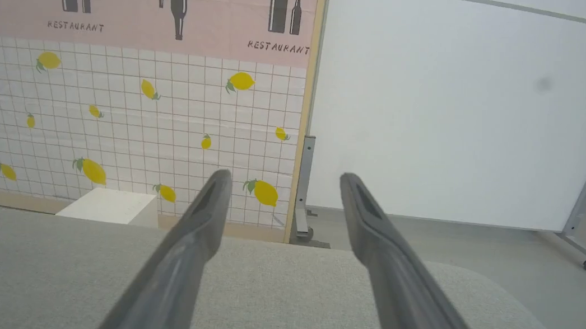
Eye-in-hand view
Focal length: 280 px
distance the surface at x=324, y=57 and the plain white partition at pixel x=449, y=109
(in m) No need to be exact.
0.44 m
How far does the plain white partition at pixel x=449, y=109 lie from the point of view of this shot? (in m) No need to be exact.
0.92 m
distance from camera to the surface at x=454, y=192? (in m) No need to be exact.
1.03 m
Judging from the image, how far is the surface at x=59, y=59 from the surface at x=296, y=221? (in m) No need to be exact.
0.86 m
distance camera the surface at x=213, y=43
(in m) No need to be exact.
0.69 m
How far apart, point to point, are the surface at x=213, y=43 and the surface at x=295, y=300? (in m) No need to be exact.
0.63 m
